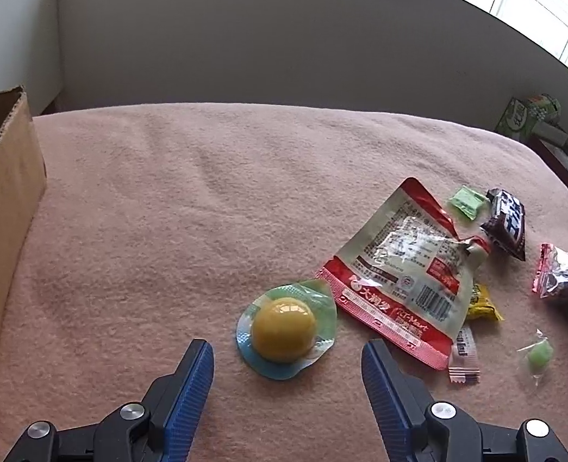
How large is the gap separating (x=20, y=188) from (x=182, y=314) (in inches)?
4.18

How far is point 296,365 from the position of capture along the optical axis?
124 mm

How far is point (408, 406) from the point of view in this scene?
74mm

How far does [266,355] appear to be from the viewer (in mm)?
122

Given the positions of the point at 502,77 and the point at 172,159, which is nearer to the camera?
the point at 172,159

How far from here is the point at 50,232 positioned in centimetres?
14.6

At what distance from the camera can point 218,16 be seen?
1.724 ft

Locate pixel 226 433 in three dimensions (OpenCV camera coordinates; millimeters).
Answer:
(-21, 73, 105)

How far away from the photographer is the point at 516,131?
721 mm

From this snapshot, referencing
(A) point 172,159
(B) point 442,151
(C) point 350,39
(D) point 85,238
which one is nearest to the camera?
(D) point 85,238

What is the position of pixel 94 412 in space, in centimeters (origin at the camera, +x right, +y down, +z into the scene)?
(-7.2, 6.6, 9.8)

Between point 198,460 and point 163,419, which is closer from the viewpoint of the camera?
point 163,419

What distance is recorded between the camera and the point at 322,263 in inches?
6.48

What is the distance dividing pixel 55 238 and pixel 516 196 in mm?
361

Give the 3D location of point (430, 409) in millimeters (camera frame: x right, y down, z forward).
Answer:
(38, 45, 71)

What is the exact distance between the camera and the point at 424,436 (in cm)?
6.5

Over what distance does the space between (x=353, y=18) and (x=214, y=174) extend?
1.842 ft

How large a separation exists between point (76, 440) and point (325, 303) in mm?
114

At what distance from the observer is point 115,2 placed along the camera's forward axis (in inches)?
18.02

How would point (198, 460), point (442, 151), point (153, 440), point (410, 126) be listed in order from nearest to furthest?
point (153, 440)
point (198, 460)
point (442, 151)
point (410, 126)

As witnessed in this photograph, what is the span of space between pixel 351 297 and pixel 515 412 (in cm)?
10.9

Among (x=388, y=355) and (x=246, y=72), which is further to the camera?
(x=246, y=72)

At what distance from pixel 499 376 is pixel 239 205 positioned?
0.556ft
